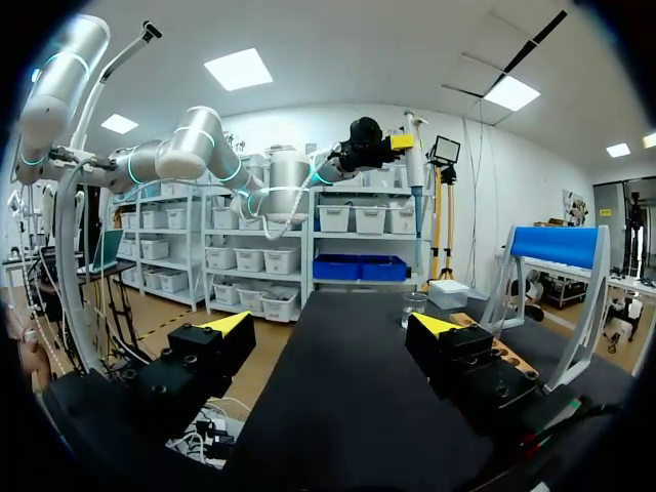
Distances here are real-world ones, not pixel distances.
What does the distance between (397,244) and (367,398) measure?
7.579 ft

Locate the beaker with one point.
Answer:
(415, 303)

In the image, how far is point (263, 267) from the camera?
212.8 centimetres

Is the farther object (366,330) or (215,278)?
(215,278)

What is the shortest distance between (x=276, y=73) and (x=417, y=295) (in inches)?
95.79

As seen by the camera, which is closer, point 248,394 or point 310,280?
point 248,394

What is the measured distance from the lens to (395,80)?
1.831 metres

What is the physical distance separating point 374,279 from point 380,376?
62.69 inches

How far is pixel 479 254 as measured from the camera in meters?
2.354

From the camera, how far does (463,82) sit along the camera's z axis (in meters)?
1.565

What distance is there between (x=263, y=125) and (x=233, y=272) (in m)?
1.903

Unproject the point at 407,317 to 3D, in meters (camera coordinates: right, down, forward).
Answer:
(0.185, 0.192, 0.487)

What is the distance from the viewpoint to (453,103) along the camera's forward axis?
202.6cm

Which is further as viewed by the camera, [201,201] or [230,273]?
[201,201]

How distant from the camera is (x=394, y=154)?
38.5 cm

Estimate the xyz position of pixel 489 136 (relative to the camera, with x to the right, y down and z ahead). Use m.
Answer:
(2.301, -1.501, 2.283)

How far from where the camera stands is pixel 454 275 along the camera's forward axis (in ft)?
7.785

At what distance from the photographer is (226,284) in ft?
7.457
